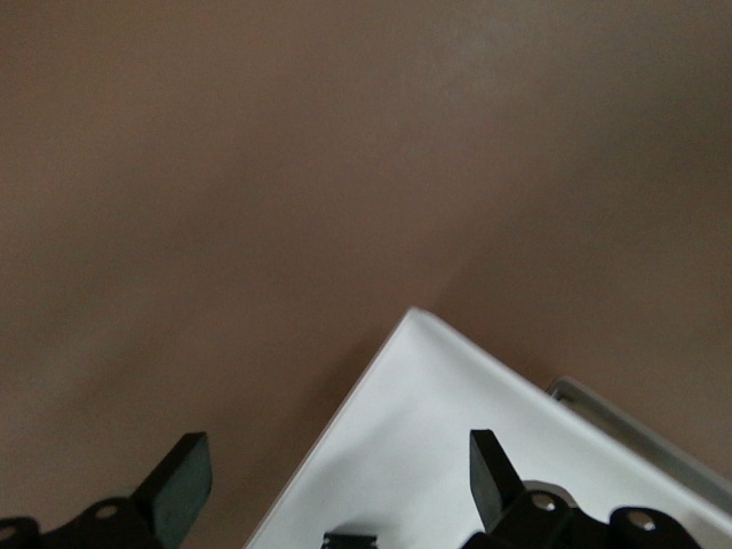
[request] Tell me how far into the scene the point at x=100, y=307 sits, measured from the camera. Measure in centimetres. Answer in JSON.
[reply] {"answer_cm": 38.3}
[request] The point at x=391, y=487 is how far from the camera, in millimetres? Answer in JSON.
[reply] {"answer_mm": 276}
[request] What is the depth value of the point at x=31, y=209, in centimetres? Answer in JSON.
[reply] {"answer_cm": 37.2}
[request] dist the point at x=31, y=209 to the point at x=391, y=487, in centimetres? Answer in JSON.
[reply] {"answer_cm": 36.7}
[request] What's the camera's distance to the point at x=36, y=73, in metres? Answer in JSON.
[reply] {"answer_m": 0.358}
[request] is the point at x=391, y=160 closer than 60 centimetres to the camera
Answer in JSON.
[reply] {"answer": true}
